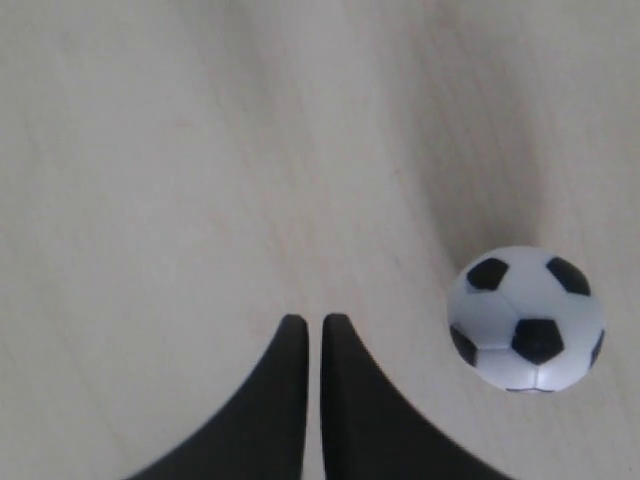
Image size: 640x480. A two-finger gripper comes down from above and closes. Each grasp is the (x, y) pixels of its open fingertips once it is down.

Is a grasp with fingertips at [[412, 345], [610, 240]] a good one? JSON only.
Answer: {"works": true}

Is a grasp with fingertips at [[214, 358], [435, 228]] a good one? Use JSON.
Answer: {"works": false, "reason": "misses"}

